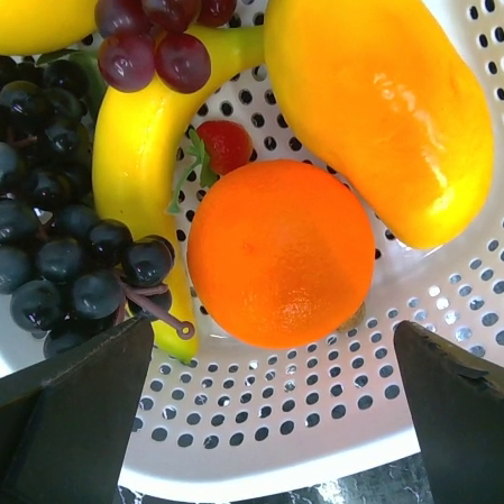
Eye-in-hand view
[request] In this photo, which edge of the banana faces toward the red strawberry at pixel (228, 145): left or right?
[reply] right
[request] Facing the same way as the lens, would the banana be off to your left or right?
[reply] left
